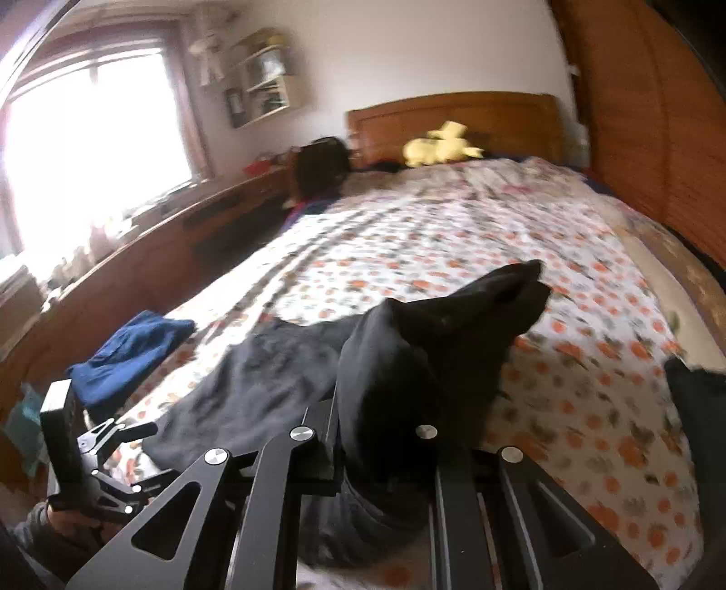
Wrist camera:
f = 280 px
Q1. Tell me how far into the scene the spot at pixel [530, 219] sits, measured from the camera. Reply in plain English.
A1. Along the camera's viewing axis, the spot at pixel [530, 219] is 70.3 centimetres out.

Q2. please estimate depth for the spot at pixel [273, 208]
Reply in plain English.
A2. The distance from the camera to the spot at pixel [273, 208] is 175.1 centimetres.

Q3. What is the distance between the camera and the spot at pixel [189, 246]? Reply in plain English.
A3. In this image, the depth of the spot at pixel [189, 246] is roughly 121.8 centimetres.

